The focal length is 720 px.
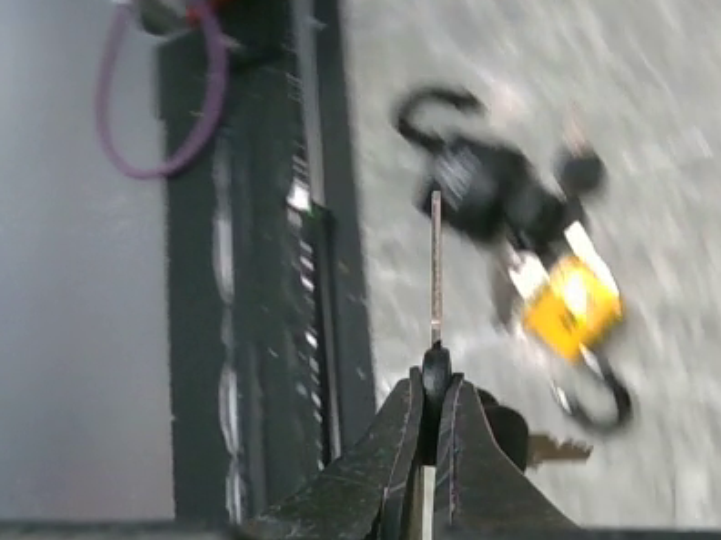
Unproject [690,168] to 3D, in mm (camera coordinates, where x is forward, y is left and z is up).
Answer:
(371, -179, 56)

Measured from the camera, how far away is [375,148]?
1.567 feet

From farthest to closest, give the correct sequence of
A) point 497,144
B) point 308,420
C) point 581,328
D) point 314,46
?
point 314,46
point 308,420
point 497,144
point 581,328

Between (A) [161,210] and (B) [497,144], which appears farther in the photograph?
(A) [161,210]

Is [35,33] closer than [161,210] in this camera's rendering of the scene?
No

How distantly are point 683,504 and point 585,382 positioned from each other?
79 millimetres

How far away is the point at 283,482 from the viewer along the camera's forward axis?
448mm

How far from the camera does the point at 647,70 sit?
396 mm

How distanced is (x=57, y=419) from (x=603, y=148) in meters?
0.43

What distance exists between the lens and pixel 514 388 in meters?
0.39

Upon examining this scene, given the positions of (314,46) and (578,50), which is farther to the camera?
(314,46)

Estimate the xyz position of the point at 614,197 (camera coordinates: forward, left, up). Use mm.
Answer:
(388, -142, 41)

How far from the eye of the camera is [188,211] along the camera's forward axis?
21.29 inches

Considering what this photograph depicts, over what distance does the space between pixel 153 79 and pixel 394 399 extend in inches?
20.50

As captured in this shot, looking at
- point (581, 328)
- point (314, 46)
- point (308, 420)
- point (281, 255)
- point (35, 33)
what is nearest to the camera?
point (581, 328)

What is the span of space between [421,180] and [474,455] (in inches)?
14.43

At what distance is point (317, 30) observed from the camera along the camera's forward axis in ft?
1.74

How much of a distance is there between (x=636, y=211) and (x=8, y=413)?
49.0 centimetres

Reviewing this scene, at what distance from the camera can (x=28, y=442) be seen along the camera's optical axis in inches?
22.34

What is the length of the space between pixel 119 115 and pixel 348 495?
1.867 ft

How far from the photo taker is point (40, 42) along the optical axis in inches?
26.66

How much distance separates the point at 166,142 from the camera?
56.9 centimetres

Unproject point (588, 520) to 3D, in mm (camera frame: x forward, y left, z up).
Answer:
(354, -118, -131)
